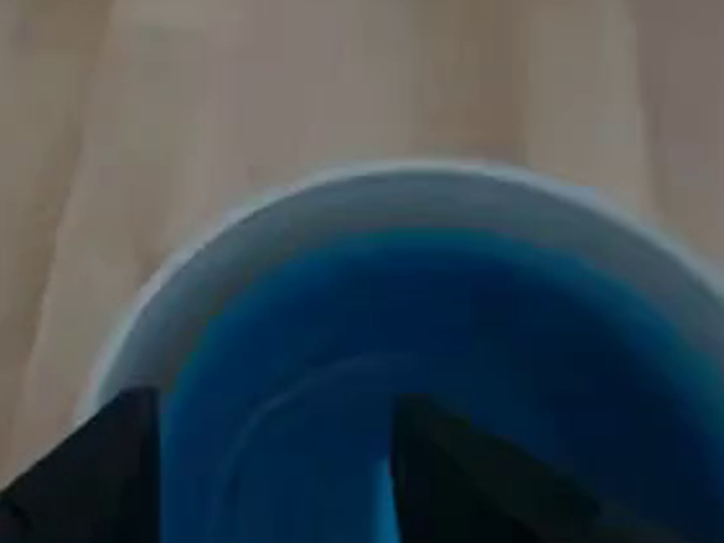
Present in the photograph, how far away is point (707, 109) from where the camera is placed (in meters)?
0.35

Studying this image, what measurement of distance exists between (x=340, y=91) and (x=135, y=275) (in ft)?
0.37

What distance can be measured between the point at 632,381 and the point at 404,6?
0.22 m

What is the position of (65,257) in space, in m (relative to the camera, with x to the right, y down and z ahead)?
(-0.108, -0.005, 0.292)

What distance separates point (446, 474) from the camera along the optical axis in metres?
0.09

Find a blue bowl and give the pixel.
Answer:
(489, 409)

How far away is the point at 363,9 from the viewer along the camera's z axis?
1.185 ft

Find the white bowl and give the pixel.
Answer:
[208, 267]

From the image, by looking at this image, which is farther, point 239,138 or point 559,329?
point 239,138

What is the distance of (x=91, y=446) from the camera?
3.23 inches

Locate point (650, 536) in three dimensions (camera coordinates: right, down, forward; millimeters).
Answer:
(22, 21, 73)

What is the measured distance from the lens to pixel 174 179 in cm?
31.3

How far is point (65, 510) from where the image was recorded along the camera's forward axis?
0.222ft

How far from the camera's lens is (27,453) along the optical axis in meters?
0.26

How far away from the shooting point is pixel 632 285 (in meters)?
0.20

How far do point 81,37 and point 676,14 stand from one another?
24.5 centimetres

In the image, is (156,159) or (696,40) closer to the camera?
(156,159)

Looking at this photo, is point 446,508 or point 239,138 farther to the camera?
point 239,138

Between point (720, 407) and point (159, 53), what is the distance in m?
0.24
